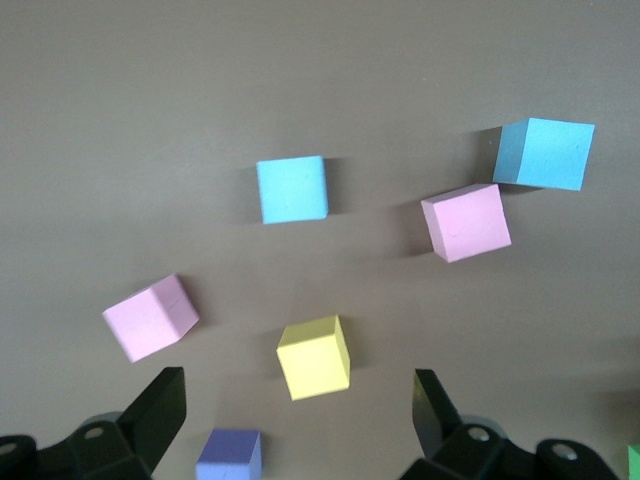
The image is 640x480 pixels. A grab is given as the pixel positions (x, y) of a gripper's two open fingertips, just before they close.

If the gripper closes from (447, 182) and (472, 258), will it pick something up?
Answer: Yes

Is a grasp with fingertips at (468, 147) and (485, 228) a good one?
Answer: No

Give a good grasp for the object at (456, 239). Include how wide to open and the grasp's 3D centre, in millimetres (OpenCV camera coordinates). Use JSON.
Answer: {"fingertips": [[451, 182], [471, 257]], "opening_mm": 82, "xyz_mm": [142, -24, 397]}

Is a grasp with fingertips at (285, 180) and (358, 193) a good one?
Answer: No

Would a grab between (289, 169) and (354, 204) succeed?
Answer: No

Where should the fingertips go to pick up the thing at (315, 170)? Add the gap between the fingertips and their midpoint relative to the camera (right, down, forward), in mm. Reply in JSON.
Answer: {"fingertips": [[256, 192], [334, 185]], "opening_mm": 82, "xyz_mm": [-29, -57, 400]}

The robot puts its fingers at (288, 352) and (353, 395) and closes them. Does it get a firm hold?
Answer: No

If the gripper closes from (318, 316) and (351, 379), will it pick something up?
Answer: Yes

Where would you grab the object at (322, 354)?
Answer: [[275, 351], [354, 356]]

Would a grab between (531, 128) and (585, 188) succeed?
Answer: No

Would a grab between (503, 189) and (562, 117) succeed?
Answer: Yes

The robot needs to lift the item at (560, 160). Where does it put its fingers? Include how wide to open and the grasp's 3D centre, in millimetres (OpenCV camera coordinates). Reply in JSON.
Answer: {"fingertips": [[534, 201], [545, 109]], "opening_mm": 89, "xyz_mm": [214, -87, 380]}

